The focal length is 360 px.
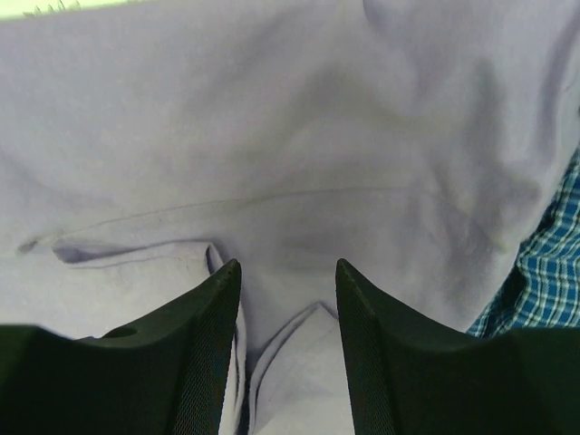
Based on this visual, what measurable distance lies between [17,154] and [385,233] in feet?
0.591

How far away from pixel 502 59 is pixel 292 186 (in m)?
0.092

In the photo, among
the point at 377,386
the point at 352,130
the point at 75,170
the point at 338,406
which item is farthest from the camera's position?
the point at 338,406

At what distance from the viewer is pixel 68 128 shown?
0.162m

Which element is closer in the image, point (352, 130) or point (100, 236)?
point (352, 130)

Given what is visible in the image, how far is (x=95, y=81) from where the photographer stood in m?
0.152

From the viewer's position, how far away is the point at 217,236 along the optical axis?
6.91 inches

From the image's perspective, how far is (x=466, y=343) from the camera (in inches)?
2.43

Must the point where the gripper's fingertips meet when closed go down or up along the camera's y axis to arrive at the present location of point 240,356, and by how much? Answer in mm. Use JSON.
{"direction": "down", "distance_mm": 58}

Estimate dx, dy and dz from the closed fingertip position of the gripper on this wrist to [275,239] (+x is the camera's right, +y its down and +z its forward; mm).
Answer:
(-6, -10, 24)

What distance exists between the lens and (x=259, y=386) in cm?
21.4

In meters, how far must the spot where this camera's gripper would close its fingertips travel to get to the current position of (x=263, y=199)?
0.035

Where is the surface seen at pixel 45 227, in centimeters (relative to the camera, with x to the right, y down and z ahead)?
(-12.8, 0.3, 18.5)

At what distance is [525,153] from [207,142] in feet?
0.413

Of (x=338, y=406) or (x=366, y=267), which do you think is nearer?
(x=366, y=267)

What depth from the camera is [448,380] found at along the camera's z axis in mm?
48

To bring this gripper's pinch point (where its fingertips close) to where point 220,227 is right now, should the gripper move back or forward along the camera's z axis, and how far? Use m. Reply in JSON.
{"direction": "forward", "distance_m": 0.024}

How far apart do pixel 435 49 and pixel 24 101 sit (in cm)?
17.7

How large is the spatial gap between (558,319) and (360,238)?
84 millimetres

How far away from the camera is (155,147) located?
16.1 centimetres

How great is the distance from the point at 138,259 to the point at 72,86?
0.285 ft

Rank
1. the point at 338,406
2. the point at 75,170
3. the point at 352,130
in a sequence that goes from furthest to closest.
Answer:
1. the point at 338,406
2. the point at 75,170
3. the point at 352,130

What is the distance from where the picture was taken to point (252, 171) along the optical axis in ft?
0.528

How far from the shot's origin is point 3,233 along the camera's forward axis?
0.189 meters

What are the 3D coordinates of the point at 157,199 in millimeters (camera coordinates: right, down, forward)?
(-64, -11, 172)

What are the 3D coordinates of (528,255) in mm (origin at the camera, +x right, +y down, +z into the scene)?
(93, 13, 137)

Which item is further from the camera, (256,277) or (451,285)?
(256,277)
